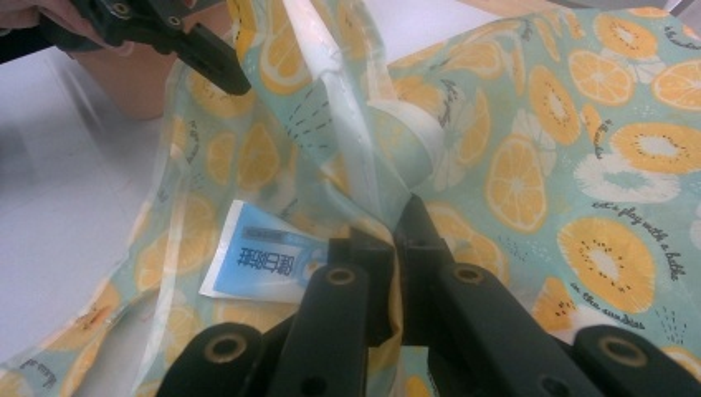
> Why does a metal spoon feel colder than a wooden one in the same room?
Metal conducts heat away from your hand faster than wood does.
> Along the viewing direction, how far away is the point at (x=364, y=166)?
9.8 centimeters
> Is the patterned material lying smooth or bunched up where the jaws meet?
Bunched up
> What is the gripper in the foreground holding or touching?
It is pinching a fold of the fruit-patterned material.
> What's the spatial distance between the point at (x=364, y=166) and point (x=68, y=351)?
20.4 centimeters
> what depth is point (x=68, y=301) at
21.7 centimeters
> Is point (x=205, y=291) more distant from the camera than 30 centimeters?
No
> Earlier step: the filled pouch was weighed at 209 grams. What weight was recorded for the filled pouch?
The filled pouch weighed 209 grams.
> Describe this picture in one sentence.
A dark gripper is at work on a pale green bag printed with yellow and orange fruit slices, with a small blue and white tube or packet showing next to its jaws.
